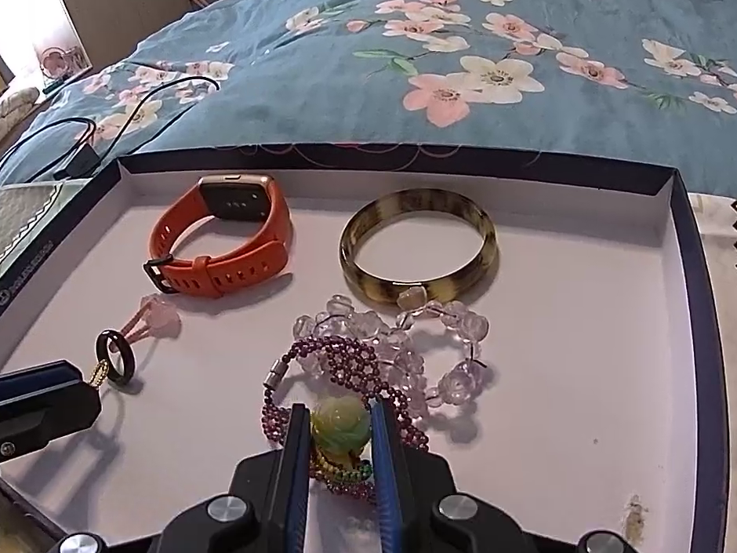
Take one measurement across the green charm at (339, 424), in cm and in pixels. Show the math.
Real size ≈ 1.7 cm
Endpoints: (338, 396), (342, 455)
Size in the image = sqrt((342 - 338)^2 + (455 - 396)^2) = 59 px
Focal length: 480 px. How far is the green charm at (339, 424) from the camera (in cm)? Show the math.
Distance from the camera = focal length * real size / size in the image = 480 * 1.7 / 59 = 13.8 cm
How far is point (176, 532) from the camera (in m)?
0.07
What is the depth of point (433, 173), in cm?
19.7
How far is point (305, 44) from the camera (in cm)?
52.8
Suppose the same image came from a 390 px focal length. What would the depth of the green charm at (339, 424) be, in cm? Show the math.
Distance from the camera = focal length * real size / size in the image = 390 * 1.7 / 59 = 11.2 cm
